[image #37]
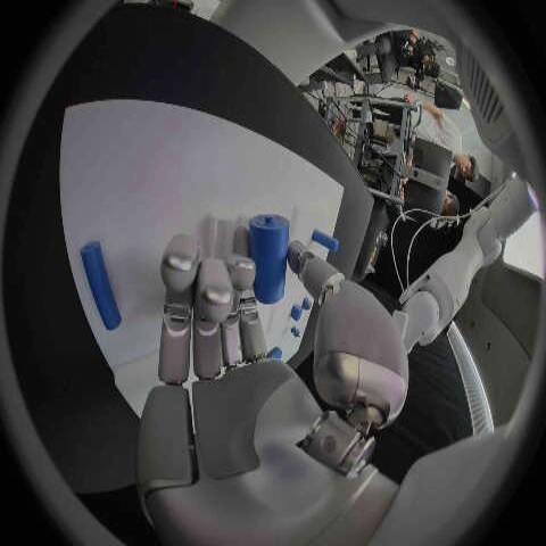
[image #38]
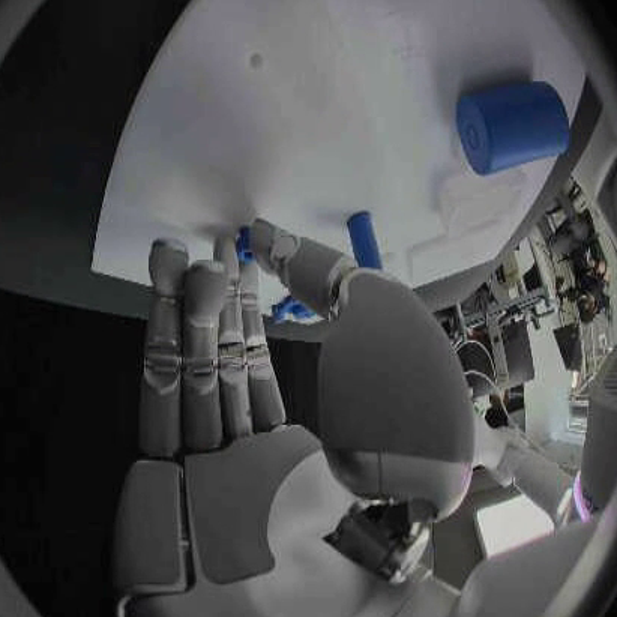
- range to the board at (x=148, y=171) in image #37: 74 millimeters
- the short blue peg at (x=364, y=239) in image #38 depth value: 120 millimeters
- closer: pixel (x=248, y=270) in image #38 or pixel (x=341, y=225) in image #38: Pixel (x=248, y=270) in image #38
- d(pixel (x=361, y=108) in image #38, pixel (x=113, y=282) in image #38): 258 millimeters
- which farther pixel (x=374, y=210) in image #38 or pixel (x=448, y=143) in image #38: Pixel (x=374, y=210) in image #38
